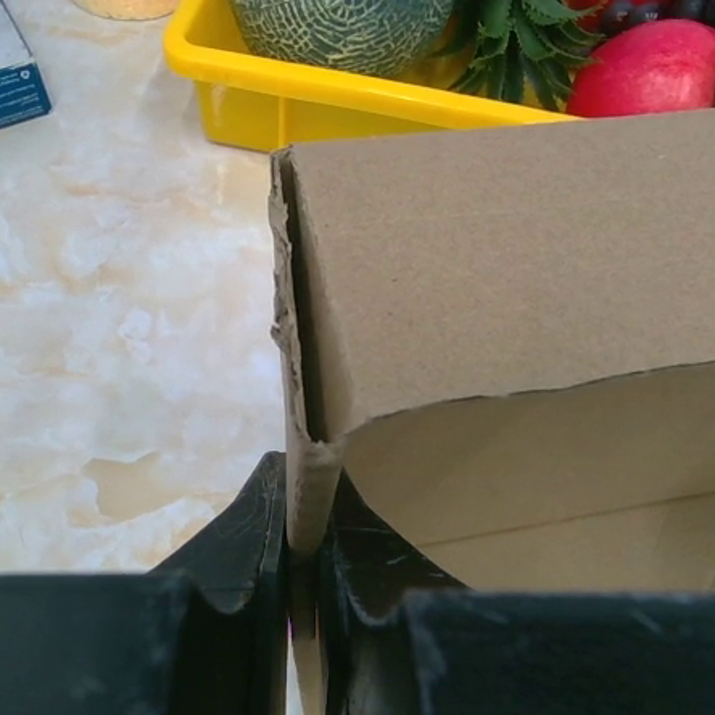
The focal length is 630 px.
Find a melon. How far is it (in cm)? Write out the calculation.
Pixel: (350, 36)
Endpoints: (245, 38), (437, 38)
Size in pixels = 437 − 245 = 192 px
True size ≈ 9.7 cm
Distance = focal length × true size ÷ size in pixels = 630 × 9.7 ÷ 192 = 31.8 cm
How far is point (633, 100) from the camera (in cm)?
28.8
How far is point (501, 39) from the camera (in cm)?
31.6
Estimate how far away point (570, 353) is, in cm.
8.3
